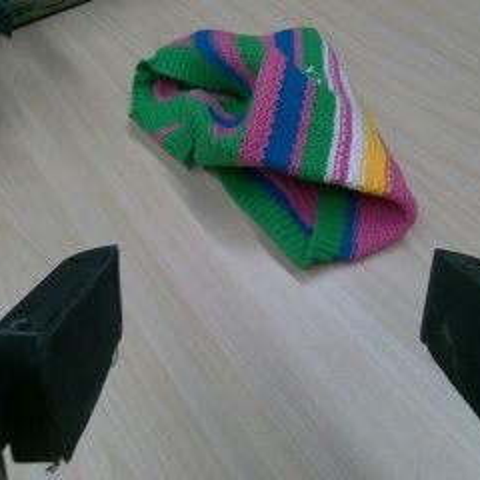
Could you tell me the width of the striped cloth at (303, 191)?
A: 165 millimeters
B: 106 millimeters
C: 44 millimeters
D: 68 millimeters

B

